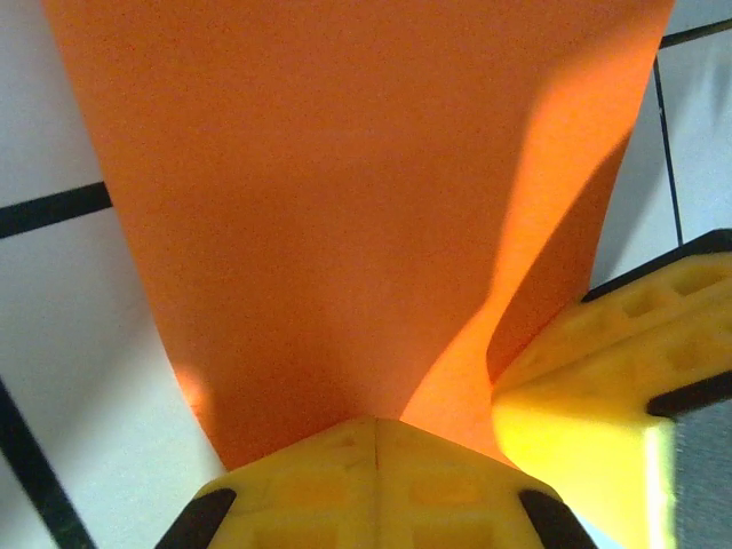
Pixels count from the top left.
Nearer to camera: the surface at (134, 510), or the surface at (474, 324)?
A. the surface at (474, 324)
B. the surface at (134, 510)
B. the surface at (134, 510)
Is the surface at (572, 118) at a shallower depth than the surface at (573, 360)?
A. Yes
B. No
B. No
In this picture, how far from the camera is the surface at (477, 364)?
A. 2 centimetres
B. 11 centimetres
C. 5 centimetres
B. 11 centimetres
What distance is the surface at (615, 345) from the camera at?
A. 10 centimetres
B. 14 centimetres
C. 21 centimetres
A. 10 centimetres
